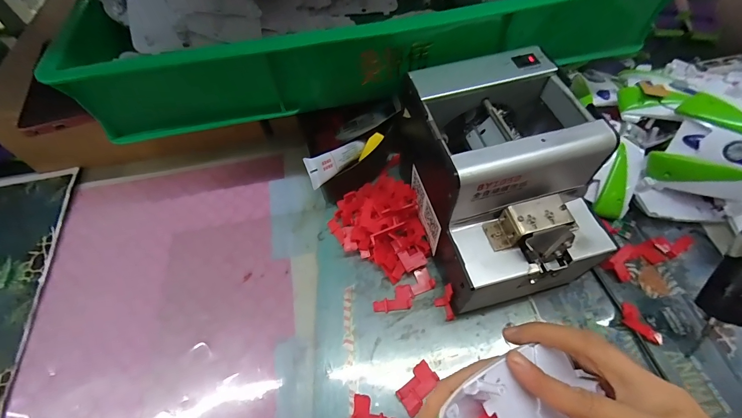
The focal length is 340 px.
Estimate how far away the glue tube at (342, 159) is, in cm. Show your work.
Edges: (304, 165), (384, 136)
True span ~ 8.8 cm
Span in the image = sqrt((384 - 304)**2 + (165 - 136)**2) = 85 px
Distance = focal length * true span / span in the image = 340 * 8.8 / 85 = 35.2 cm
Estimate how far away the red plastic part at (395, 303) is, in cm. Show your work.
Edges: (373, 302), (414, 296)
True span ~ 4.1 cm
Span in the image = sqrt((414 - 373)**2 + (302 - 296)**2) = 41 px
Distance = focal length * true span / span in the image = 340 * 4.1 / 41 = 34.0 cm
